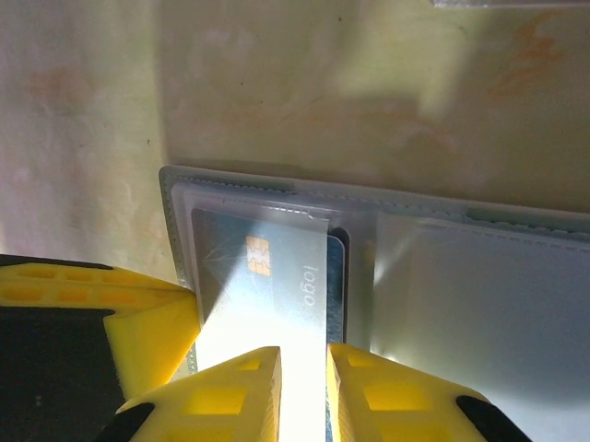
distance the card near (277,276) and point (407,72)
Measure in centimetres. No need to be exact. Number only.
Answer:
6
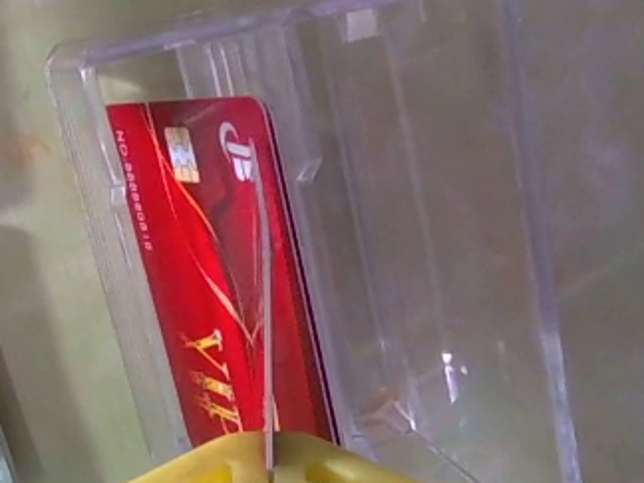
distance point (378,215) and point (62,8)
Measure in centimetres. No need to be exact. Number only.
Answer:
9
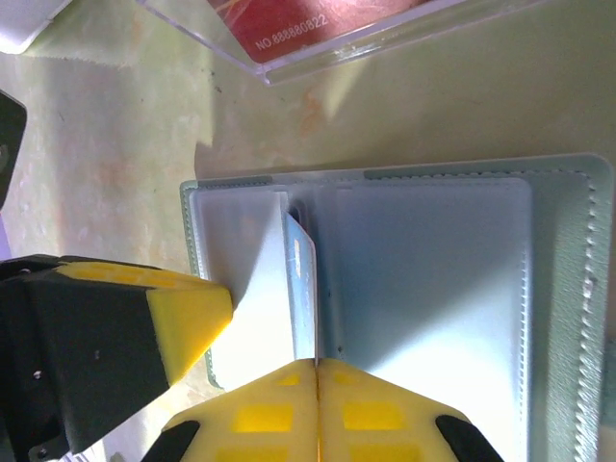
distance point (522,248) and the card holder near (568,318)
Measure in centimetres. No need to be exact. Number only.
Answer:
2
